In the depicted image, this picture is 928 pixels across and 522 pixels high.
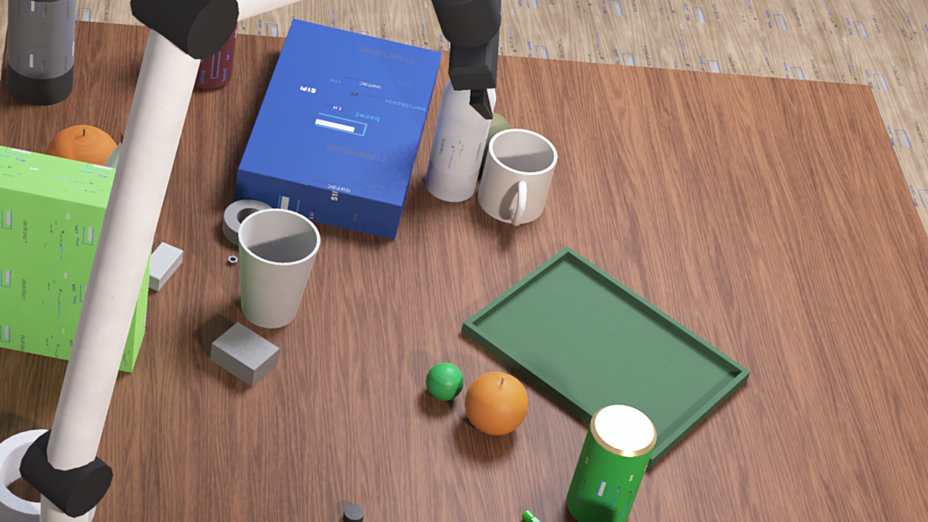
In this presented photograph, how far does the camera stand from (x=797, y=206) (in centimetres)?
237.0

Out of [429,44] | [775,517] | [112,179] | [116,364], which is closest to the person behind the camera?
[116,364]

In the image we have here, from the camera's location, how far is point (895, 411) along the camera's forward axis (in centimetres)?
214.0

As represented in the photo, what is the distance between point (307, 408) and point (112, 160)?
33.5cm

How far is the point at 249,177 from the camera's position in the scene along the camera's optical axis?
7.123ft

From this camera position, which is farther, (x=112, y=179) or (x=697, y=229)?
(x=697, y=229)

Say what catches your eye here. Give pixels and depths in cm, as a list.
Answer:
- block (244, 354): 200.1 cm
- cup (275, 264): 198.7 cm

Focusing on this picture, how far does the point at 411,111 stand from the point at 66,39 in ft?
1.34

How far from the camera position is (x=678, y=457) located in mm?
2035

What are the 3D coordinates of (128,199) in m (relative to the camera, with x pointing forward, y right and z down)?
(1.480, -0.256, -0.047)

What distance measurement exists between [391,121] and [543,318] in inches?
12.27

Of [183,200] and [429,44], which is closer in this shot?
[183,200]

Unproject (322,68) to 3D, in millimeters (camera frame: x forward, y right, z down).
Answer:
(2321, -170, -231)

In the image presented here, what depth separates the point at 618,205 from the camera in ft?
7.59

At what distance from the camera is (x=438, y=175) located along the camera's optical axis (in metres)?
2.25

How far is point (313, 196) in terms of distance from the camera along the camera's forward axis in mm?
2176

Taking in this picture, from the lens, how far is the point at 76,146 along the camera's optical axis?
211.3 centimetres

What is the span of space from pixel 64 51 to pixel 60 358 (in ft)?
1.38
